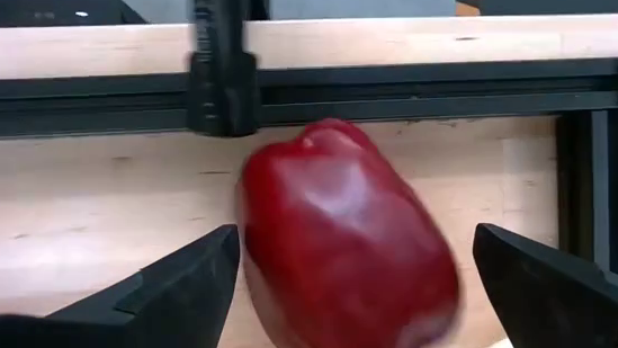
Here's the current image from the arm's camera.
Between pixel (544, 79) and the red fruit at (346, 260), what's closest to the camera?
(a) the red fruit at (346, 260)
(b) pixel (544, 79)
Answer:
a
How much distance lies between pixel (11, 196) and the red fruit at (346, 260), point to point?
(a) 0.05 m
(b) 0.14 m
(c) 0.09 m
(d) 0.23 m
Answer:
b
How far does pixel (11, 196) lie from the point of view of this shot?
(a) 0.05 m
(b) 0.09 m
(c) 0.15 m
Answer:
c
